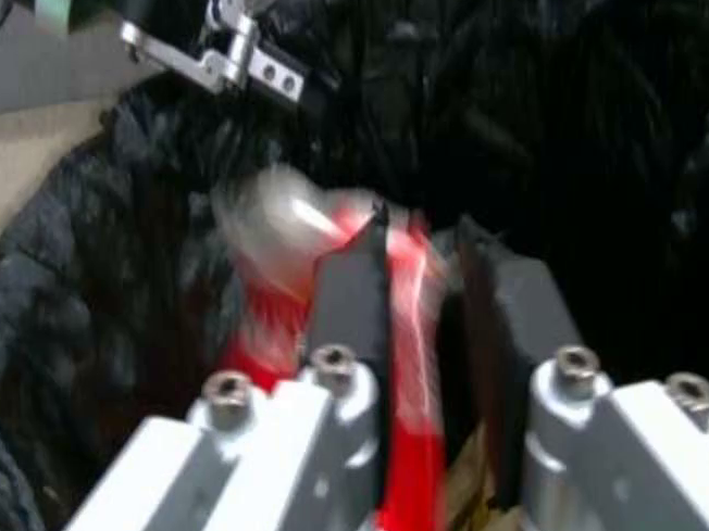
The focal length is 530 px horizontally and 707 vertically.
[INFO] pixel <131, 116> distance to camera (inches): 9.9
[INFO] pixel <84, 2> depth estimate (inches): 9.3
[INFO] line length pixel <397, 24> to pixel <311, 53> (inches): 1.9
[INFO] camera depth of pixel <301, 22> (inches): 11.2
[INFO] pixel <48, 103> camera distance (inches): 31.6
